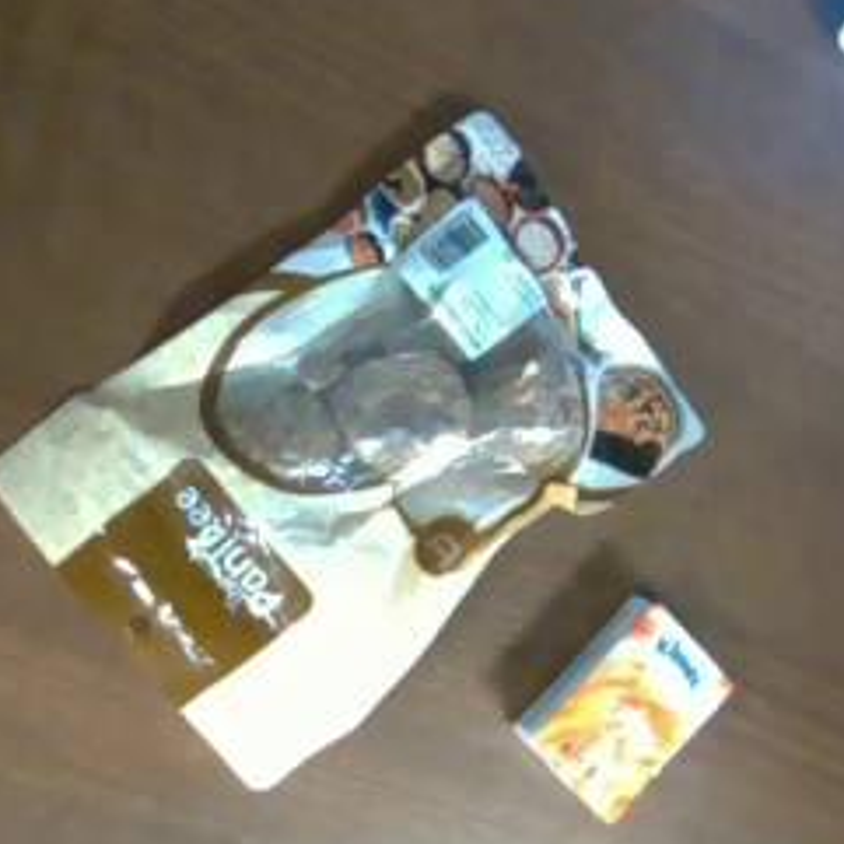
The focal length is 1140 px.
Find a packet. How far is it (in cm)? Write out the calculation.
Position in the image: (271, 499)
Edge pixels: (117, 631), (600, 283)
Size in the image = √((600 − 117)² + (631 − 283)²) = 595 px
Actual size ≈ 22.4 cm
Depth = focal length × actual size ÷ size in the image = 1140 × 22.4 ÷ 595 = 42.9 cm
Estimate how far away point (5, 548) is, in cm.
41.7
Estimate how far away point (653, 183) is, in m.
0.456
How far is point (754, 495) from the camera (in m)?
0.477
